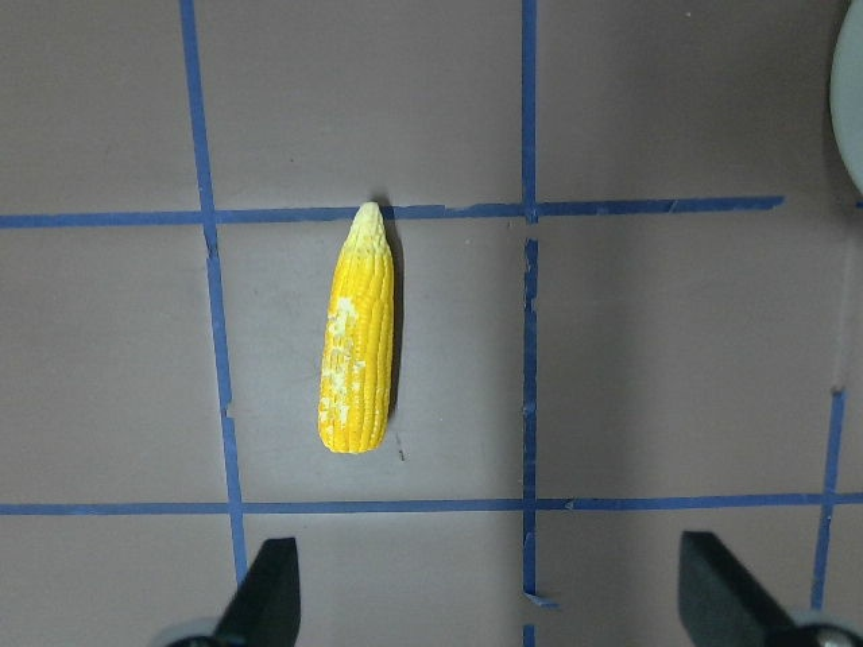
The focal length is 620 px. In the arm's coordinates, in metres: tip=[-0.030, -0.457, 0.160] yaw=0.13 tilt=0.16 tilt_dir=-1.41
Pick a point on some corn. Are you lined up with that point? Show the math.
Corn: at (358, 337)
Going straight down, the gripper lands at: (452, 310)
Offset right in the picture ≈ -0.060 m
Offset up in the picture ≈ -0.011 m
Picture right, in the arm's axes = (cos(yaw), sin(yaw)) = (cos(0.13), sin(0.13)) = (0.992, 0.130)
Picture up, in the arm's axes = (-sin(yaw), cos(yaw)) = (-0.130, 0.992)
Move = offset right × picture right + offset up × picture up = -0.060 × (0.992, 0.130) + (-0.011) × (-0.130, 0.992) = (-0.058, -0.019) m
Target = tip + move = (-0.030, -0.457) + (-0.058, -0.019) = (-0.088, -0.476) m
Length of the move = √((-0.058)² + (-0.019)²) = 0.061 m
Lined up (within 0.02 m)? 0.061 ≥ 0.02, so no
